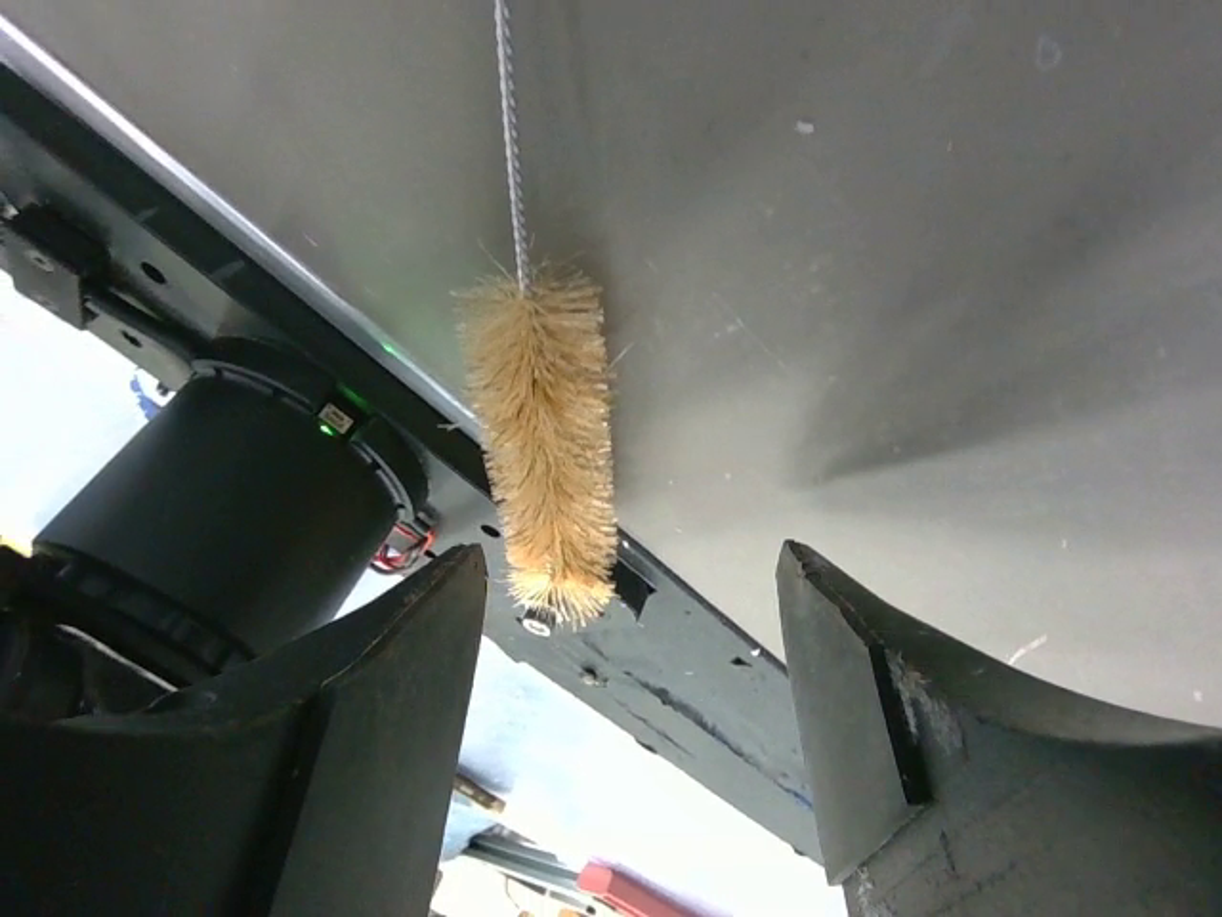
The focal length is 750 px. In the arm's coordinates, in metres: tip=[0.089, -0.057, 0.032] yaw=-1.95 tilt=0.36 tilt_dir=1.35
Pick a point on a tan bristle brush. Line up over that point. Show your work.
Tan bristle brush: pixel (543, 440)
Where the gripper would land: (668, 455)
Gap right in the image ~ -0.018 m
Gap up in the image ~ 0.023 m
Image right, in the arm's axes = (cos(yaw), sin(yaw)) = (cos(-1.95), sin(-1.95)) = (-0.370, -0.929)
Image up, in the arm's axes = (-sin(yaw), cos(yaw)) = (0.929, -0.370)
Move = gap right * image right + gap up * image up = -0.018 * (-0.370, -0.929) + 0.023 * (0.929, -0.370) = (0.028, 0.008) m
Goal = tip + move = (0.089, -0.057) + (0.028, 0.008) = (0.117, -0.049) m
Length of the move = sqrt(0.028**2 + 0.008**2) = 0.029 m
Already lined up (within 0.02 m)? 0.029 >= 0.02, so no
